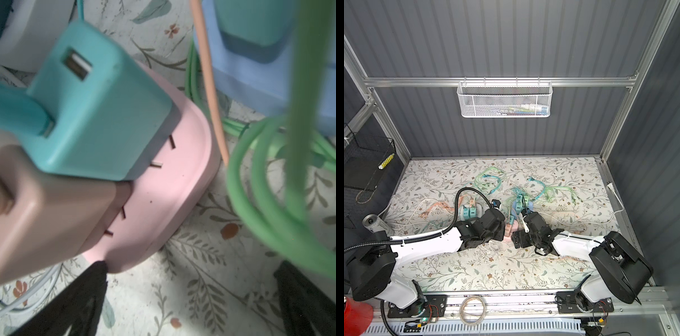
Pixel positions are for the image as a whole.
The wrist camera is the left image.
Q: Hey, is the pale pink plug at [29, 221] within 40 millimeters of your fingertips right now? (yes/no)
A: No
